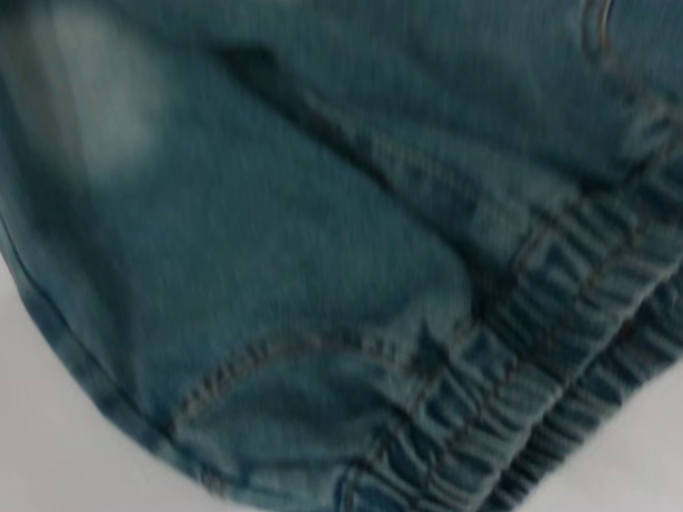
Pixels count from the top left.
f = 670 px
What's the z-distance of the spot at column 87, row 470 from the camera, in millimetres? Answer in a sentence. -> Relative to the camera, the spot at column 87, row 470 sits at a depth of 304 mm.
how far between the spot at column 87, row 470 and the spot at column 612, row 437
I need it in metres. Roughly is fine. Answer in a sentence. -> distance from the spot at column 87, row 470 to the spot at column 612, row 437 is roughly 0.22 m
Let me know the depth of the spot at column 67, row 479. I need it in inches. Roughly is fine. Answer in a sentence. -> The range from the camera to the spot at column 67, row 479 is 12 in.
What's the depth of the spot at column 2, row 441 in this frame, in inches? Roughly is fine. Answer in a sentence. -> Measured from the camera, the spot at column 2, row 441 is 13 in away.
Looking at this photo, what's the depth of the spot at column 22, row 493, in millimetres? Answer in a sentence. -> The spot at column 22, row 493 is at a depth of 313 mm.
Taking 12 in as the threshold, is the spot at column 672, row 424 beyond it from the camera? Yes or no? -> no
